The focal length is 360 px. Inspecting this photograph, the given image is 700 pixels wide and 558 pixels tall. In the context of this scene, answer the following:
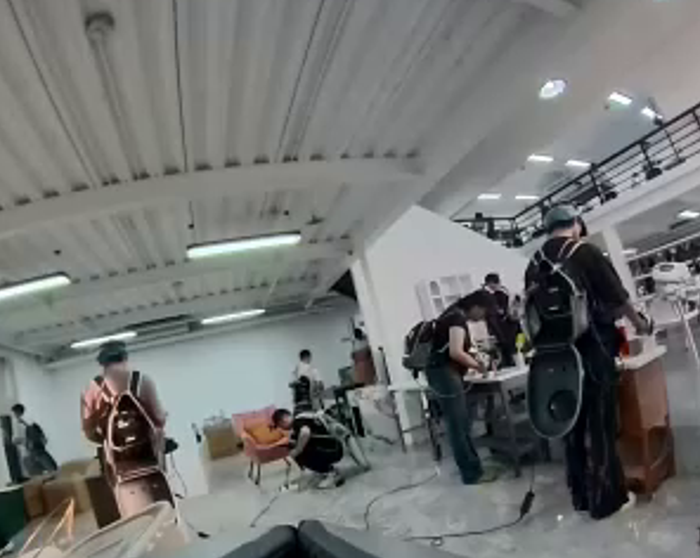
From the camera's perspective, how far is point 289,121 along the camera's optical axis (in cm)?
282.6

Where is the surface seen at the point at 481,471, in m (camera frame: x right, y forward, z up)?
(1.148, 2.691, -1.557)

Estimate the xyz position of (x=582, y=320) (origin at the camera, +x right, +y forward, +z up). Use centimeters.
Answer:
(117.3, 168.7, -16.7)

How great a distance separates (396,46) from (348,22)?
433 millimetres

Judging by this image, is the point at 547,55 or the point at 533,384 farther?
the point at 547,55

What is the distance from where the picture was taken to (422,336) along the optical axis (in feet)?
9.639

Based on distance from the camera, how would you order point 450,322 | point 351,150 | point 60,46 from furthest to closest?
point 351,150 > point 450,322 > point 60,46

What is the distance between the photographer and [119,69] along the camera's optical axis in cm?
182.7

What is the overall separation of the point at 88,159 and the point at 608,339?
12.061 feet

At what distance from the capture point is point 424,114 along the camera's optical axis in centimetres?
325.3

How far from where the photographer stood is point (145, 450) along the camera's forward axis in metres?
1.643

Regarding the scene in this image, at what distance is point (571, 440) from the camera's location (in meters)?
1.814

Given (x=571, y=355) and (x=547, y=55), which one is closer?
(x=571, y=355)

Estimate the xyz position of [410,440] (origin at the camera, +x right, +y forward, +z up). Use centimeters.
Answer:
(79.4, 416.7, -197.3)

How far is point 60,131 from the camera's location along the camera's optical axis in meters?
2.023

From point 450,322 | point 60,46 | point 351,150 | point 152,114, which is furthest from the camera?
point 351,150

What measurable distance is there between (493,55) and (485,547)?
3404 mm

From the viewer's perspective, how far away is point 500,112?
295.9 centimetres

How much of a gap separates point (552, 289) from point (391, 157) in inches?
97.26

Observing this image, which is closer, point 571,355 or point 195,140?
point 571,355

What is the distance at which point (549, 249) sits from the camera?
1876 mm

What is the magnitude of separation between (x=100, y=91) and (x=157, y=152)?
0.764m

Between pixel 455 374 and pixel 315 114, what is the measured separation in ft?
7.667
